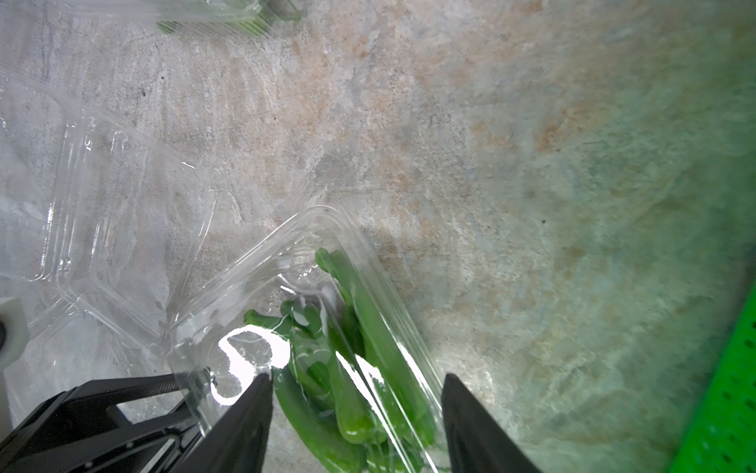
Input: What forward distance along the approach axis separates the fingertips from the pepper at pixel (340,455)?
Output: 1.8 cm
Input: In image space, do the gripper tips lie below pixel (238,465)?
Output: No
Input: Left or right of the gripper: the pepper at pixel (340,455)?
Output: Left
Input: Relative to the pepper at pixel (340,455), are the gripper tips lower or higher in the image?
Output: Higher
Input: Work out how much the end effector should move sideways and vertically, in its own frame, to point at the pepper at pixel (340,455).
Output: 1.5 cm to the left, 7.9 cm down
